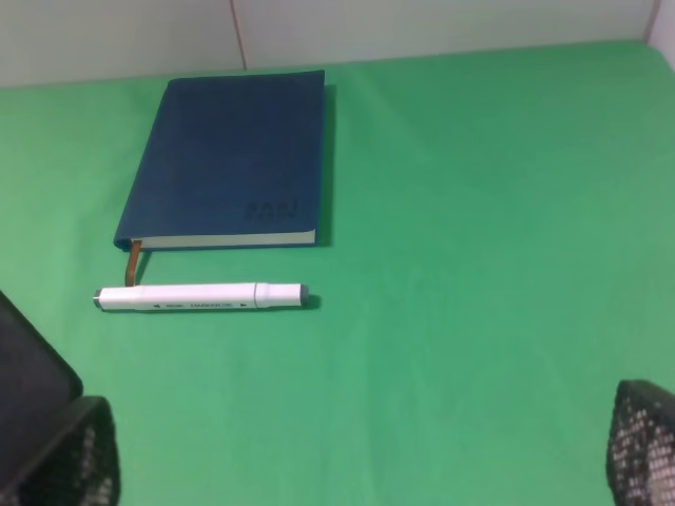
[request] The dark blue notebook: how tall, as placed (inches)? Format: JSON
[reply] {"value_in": 0.7}
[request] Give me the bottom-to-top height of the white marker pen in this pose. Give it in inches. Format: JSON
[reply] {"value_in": 0.8}
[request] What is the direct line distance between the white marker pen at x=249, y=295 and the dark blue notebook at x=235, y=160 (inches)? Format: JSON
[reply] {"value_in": 6.1}
